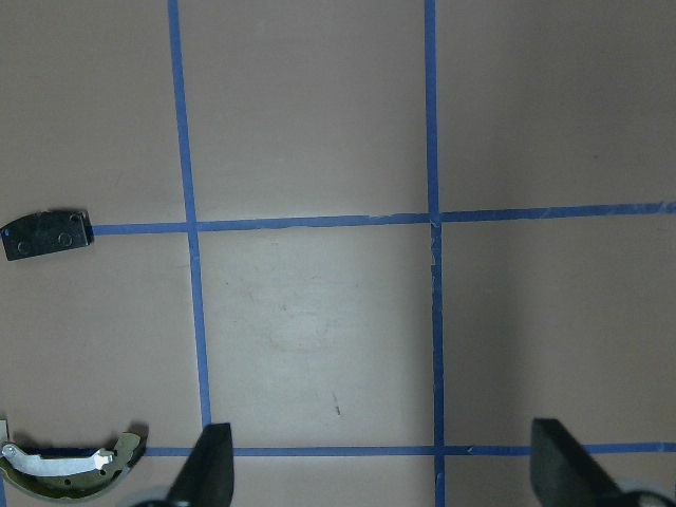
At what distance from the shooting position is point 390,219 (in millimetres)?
475

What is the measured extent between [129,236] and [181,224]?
55mm

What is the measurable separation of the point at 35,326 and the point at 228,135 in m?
0.29

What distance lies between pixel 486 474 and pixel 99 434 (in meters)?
0.41

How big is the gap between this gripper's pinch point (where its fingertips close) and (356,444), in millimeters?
373

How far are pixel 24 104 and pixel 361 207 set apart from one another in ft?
1.14

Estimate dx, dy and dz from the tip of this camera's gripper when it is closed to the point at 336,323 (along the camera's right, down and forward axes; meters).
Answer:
(-0.017, 0.011, 0.331)

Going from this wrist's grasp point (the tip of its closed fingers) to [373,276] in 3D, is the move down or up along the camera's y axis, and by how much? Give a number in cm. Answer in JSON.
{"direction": "up", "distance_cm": 3.7}

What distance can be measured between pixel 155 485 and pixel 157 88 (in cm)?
41.3

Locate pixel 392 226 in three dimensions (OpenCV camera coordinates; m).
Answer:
(0.050, -0.028, 0.475)

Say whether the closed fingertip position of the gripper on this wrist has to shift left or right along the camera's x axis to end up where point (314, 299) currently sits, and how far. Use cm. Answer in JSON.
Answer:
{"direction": "left", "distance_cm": 3.9}

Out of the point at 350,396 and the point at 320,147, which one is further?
the point at 350,396

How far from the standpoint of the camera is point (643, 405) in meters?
0.48

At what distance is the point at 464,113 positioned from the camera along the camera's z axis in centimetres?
45.8

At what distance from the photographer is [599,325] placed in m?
0.48

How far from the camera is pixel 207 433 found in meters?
0.14

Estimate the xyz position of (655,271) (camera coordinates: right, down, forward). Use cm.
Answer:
(30.0, 1.6, 46.6)

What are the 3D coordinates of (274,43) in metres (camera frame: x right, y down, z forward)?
(-0.063, -0.199, 0.460)

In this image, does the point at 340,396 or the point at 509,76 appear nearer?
the point at 509,76

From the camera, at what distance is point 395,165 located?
1.534 feet

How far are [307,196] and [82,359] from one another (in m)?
0.29

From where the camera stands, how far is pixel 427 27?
0.45 metres

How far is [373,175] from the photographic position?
470 mm

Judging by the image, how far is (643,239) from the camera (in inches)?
18.21
